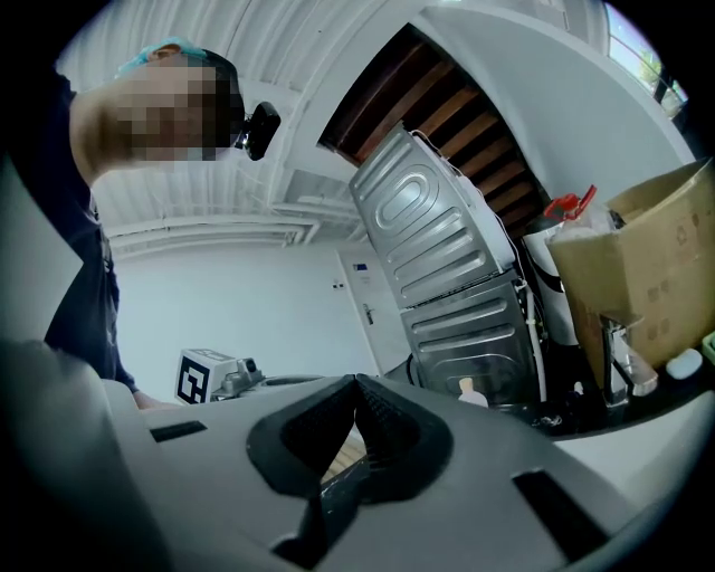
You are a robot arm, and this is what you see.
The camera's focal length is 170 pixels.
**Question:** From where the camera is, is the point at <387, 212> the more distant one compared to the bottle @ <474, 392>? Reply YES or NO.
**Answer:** YES

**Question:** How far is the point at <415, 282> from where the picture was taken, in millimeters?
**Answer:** 724 millimeters

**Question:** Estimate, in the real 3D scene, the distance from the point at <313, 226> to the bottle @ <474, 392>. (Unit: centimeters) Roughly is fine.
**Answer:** 225 centimeters

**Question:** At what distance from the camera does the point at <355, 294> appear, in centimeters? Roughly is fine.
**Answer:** 253 centimeters

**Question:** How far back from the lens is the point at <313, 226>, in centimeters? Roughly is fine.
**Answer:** 212 centimeters

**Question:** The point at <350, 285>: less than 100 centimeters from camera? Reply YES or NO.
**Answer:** NO

